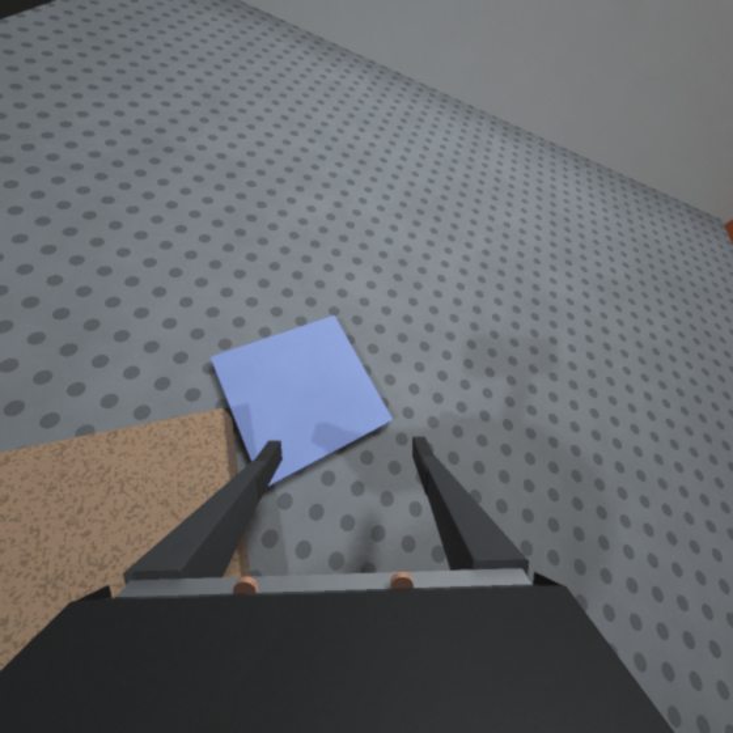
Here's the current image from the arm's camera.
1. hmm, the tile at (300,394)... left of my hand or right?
left
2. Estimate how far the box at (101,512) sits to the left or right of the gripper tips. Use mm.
left 117 mm
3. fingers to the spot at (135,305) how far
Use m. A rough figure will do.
around 0.19 m
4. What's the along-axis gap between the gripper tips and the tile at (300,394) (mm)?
around 52 mm
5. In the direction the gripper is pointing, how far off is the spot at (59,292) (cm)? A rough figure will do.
around 7 cm
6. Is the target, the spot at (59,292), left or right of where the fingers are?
left
